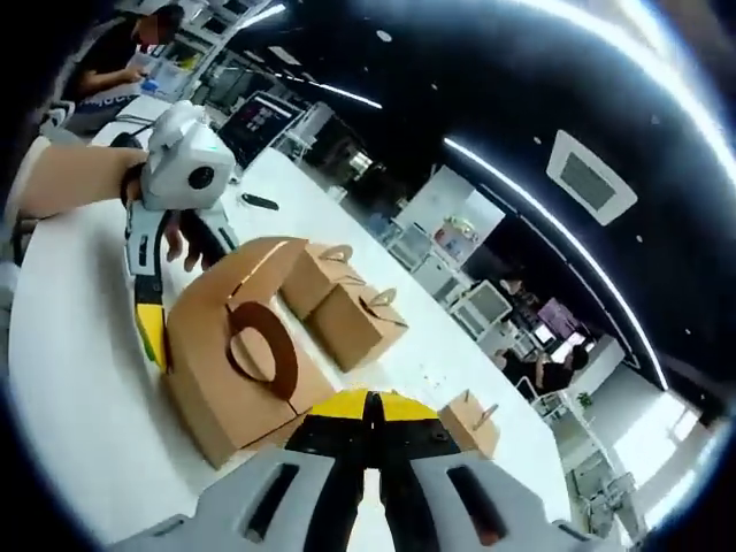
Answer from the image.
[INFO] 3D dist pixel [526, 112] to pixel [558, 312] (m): 2.35
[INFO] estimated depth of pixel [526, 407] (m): 0.73
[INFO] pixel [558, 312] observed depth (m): 2.33
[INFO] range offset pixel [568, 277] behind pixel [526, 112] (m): 2.24
